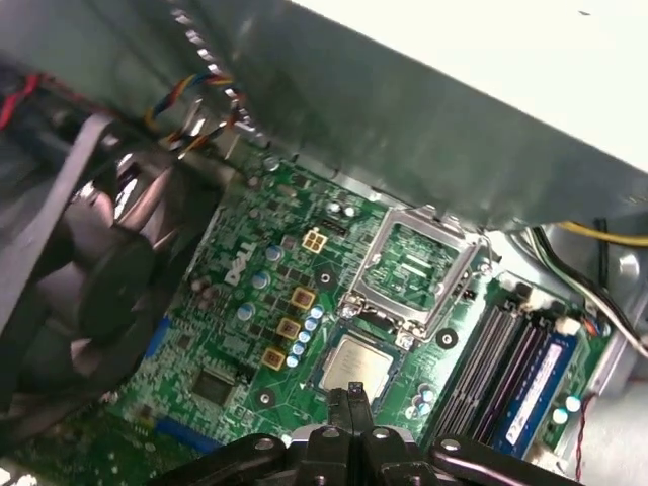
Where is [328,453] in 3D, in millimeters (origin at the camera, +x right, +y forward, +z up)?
(1, 96, -50)

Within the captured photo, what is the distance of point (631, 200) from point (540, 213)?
0.127 feet

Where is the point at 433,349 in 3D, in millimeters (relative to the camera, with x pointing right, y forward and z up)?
(61, 221, -56)

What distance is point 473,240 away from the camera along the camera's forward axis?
197 mm

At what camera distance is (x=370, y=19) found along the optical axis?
8.3 centimetres

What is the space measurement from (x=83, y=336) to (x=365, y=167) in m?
0.14

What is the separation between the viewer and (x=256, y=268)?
0.22 meters

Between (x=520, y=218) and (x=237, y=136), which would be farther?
(x=237, y=136)

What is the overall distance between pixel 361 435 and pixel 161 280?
10.6 centimetres

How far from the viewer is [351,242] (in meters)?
0.22

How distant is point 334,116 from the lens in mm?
143

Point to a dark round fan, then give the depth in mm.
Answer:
[112,274], 120 mm

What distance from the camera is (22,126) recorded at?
84 millimetres

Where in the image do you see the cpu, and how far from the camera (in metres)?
(356,366), 0.216 metres

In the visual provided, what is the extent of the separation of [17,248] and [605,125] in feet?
0.41

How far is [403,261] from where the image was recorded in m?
0.22

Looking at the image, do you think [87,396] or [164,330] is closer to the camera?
[87,396]

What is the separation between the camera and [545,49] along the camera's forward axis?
0.266ft

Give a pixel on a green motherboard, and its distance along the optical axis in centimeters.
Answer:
(234, 335), 22.4 centimeters

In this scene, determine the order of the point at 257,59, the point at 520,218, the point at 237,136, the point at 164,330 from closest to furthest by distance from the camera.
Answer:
the point at 257,59
the point at 520,218
the point at 237,136
the point at 164,330
